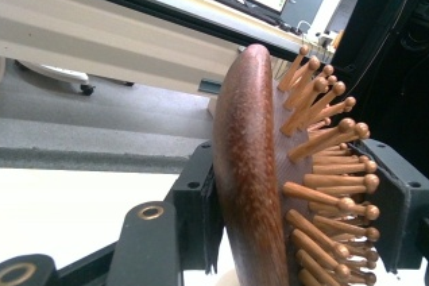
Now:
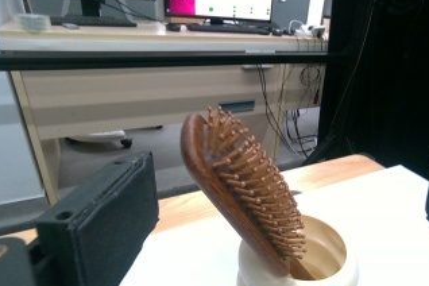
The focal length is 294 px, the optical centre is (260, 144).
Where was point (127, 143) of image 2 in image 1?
[87, 90]
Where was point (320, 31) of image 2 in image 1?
[326, 41]
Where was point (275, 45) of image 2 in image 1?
[279, 38]
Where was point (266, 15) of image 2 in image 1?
[278, 6]
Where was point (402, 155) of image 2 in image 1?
hidden
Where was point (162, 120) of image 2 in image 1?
[136, 78]
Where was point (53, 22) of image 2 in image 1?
out of view
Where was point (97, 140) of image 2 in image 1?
[53, 76]
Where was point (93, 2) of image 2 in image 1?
out of view
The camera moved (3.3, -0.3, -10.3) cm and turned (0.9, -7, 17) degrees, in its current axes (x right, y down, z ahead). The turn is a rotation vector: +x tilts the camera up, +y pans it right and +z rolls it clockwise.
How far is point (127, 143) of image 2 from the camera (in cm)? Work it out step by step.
Match in image 1: (87, 90)
Lens distortion: small
Without the rotation = (87, 90) rotated by (-0.9, 7, -17) degrees = (125, 142)
Disparity in x = 125 - 127 = -2 px, too small to triangulate
Depth ≈ 179.0 cm
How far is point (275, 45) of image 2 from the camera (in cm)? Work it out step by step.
Match in image 1: (279, 38)
Lens distortion: small
Without the rotation = (279, 38) rotated by (-0.9, 7, -17) degrees = (283, 36)
Disparity in y = 36 - 45 = -9 px, too small to triangulate
Depth ≈ 147.1 cm
